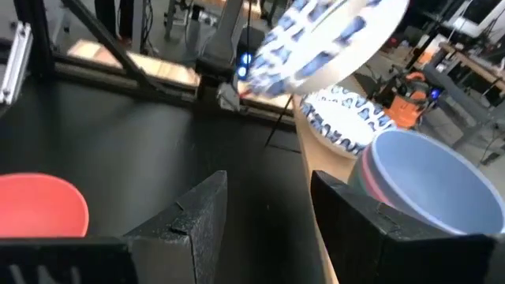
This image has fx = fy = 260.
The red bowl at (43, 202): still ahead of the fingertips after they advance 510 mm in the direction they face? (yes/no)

no

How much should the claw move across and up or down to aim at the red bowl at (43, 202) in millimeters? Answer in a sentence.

You point straight at the red bowl at (43, 202) after moving 307 mm to the left and 154 mm down.

